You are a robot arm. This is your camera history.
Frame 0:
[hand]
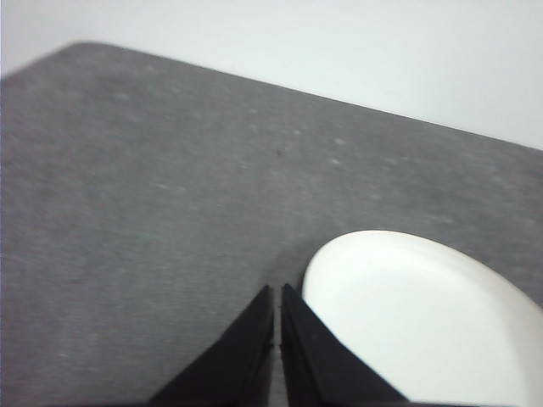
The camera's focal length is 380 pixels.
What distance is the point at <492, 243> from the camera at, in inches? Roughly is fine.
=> 17 inches
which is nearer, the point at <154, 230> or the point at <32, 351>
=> the point at <32, 351>
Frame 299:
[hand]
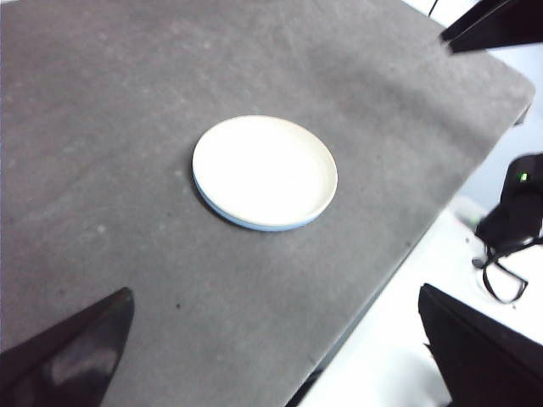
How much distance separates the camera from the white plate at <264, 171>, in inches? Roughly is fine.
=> 22 inches
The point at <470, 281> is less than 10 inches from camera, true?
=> no
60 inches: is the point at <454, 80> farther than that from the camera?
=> no
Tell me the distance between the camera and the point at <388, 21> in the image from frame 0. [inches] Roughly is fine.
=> 26 inches
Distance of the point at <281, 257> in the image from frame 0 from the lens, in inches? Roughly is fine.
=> 13 inches
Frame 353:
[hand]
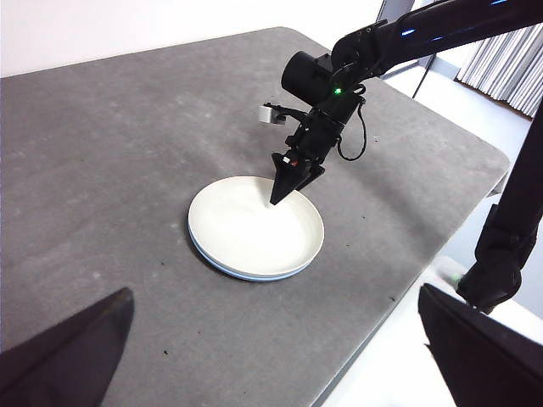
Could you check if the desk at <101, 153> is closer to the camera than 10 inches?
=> no
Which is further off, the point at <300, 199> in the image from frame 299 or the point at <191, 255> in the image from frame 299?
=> the point at <300, 199> in the image from frame 299
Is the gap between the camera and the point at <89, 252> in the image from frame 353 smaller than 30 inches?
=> yes
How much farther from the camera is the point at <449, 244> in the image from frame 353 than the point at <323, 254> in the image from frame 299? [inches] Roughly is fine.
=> 7 inches
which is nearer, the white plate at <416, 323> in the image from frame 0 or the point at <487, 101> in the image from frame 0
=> the white plate at <416, 323> in the image from frame 0
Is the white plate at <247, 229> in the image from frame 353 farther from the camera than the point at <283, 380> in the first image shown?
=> yes
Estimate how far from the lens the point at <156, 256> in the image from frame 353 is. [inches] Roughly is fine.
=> 21 inches
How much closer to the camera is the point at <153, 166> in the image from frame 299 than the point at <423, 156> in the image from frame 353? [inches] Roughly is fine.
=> 13 inches
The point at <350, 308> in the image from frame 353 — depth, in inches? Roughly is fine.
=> 21 inches
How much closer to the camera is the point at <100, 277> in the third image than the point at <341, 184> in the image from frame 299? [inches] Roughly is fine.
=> 4 inches
